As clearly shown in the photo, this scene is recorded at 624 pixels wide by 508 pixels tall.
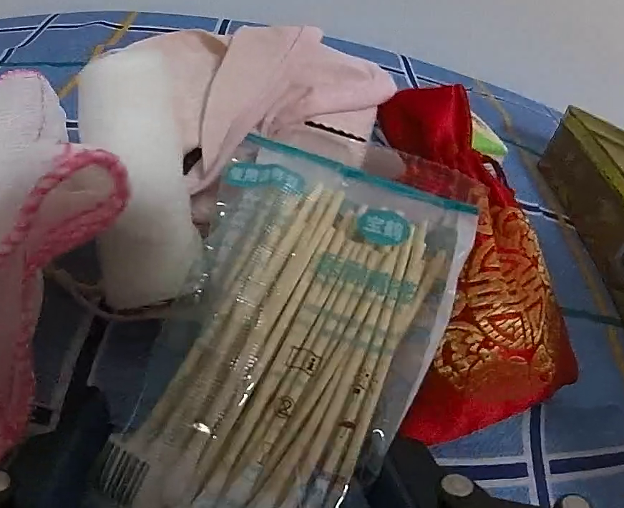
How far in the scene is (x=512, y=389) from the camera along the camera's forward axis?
12.2 centimetres

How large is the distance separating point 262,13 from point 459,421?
0.363 m

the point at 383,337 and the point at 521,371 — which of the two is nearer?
the point at 383,337

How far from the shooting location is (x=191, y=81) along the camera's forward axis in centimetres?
13.1

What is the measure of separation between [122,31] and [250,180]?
0.291m

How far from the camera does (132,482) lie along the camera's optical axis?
0.252ft

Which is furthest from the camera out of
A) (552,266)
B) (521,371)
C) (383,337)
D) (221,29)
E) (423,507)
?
(221,29)

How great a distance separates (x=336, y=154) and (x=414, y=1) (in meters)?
0.312

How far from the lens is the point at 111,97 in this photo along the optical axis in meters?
0.107

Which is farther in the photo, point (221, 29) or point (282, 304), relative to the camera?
point (221, 29)

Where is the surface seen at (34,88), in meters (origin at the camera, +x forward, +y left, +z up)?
(0.176, 0.133, 0.086)

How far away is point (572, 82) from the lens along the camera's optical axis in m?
0.391

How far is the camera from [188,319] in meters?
0.095

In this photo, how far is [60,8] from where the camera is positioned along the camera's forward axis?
0.325 m

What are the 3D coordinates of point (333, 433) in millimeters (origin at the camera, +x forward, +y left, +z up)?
(86, -5, -37)

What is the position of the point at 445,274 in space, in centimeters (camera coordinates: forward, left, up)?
(10.6, -3.3, -0.5)

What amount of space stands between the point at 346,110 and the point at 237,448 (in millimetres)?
104

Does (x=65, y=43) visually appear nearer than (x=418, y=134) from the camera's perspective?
No

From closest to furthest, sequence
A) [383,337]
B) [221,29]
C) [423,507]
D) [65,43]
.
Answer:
[423,507] → [383,337] → [65,43] → [221,29]

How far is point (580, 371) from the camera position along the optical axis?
177 mm

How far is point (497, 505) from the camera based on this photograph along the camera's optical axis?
2.77 inches

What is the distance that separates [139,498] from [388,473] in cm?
5.2

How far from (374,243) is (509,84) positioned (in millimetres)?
390
